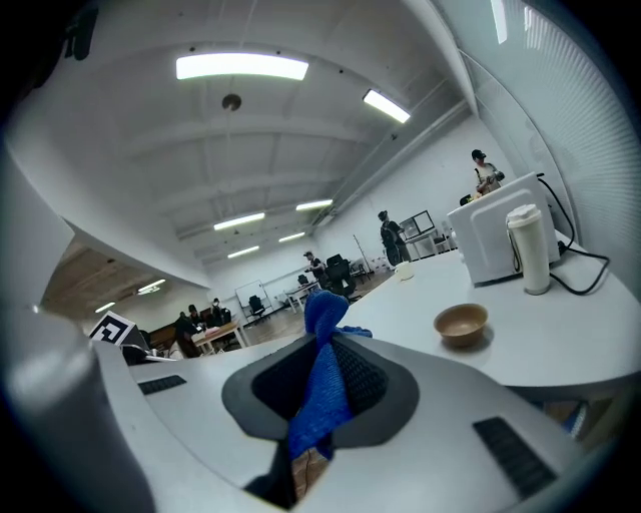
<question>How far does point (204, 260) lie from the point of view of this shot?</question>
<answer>4.68 m</answer>
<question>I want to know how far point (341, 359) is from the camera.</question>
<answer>0.09 m</answer>
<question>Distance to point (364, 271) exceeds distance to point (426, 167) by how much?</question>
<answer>2.04 m</answer>
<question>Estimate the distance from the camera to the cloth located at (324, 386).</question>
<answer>0.08 m</answer>
